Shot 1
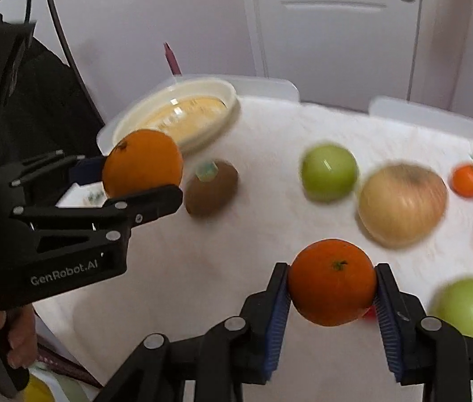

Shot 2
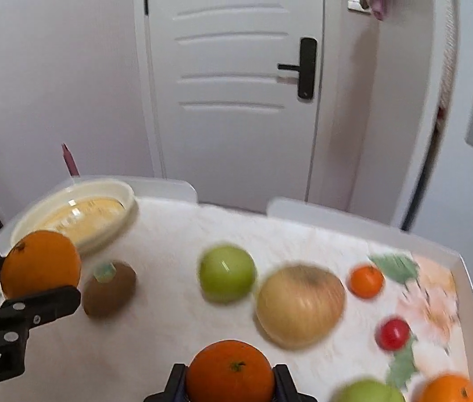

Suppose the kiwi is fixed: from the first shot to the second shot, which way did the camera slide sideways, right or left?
right
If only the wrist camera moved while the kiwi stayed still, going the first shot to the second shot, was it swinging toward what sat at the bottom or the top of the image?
the top
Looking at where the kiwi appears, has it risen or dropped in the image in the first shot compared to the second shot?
risen
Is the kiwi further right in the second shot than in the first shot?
no
